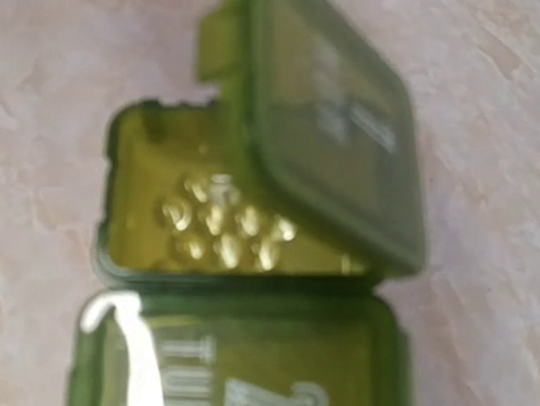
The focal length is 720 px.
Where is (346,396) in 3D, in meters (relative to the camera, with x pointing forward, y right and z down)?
(0.079, 0.009, 0.021)

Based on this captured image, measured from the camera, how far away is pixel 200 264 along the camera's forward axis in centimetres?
8.8

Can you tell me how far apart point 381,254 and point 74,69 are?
269 millimetres

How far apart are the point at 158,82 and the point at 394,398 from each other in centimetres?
27.4

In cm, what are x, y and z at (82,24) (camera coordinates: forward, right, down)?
(33.5, -9.1, -8.7)

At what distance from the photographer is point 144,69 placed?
13.17 inches

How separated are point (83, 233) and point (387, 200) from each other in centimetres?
21.6

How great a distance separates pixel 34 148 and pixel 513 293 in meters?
0.235

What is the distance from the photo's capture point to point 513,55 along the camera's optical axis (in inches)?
17.66

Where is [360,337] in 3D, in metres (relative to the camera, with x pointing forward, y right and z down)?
(0.081, 0.010, 0.015)

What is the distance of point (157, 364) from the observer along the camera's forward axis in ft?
0.263

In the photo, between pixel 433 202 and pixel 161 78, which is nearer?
pixel 161 78

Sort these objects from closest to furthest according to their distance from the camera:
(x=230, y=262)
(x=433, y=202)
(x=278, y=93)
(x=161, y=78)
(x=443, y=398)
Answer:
(x=278, y=93) → (x=230, y=262) → (x=443, y=398) → (x=161, y=78) → (x=433, y=202)

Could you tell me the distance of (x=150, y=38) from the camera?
0.345 meters

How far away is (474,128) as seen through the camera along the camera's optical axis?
1.304 ft

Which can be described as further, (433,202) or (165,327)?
(433,202)

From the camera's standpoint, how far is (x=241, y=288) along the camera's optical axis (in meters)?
0.085

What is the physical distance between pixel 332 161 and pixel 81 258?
0.723 feet

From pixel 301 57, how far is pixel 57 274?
0.718 feet

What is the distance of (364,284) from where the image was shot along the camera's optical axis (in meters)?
0.085

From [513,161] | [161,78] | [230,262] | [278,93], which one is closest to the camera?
[278,93]

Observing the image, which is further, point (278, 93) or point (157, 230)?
point (157, 230)

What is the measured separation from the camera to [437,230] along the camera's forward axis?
34.9 cm
